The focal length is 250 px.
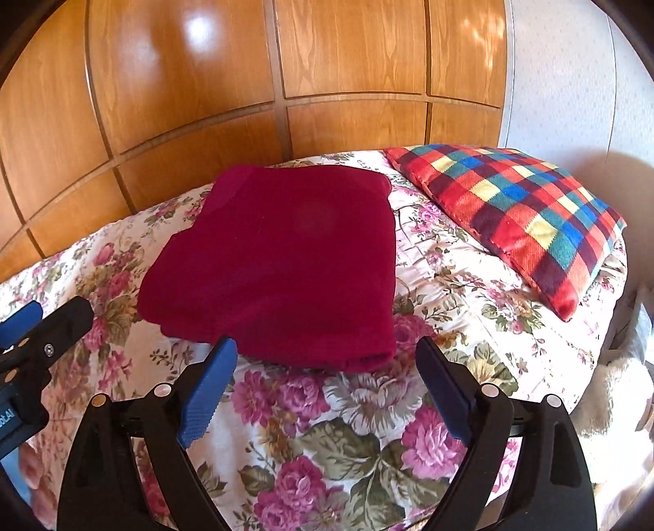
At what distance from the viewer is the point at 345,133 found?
52.6 centimetres

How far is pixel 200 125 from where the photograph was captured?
0.400 metres

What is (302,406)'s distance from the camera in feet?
0.527

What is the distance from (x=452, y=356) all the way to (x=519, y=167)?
0.386 meters

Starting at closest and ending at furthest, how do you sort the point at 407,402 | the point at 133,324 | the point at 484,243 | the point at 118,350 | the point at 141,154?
the point at 407,402, the point at 118,350, the point at 133,324, the point at 484,243, the point at 141,154

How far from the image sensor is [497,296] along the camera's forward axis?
21.7 centimetres

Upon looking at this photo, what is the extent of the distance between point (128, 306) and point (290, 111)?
468 mm

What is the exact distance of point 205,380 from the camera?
0.078 metres

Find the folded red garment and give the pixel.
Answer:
[278, 262]

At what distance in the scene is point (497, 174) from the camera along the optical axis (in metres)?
0.313

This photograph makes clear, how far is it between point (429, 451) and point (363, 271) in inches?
5.59

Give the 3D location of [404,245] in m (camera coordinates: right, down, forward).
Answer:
(0.092, -0.033, 0.290)

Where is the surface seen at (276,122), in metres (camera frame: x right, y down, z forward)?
(-0.109, -0.321, 0.460)

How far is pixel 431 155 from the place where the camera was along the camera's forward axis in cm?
39.2

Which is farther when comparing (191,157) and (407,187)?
(191,157)

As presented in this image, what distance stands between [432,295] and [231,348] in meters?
0.192

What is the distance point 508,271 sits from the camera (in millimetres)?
240

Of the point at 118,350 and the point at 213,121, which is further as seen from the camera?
the point at 213,121
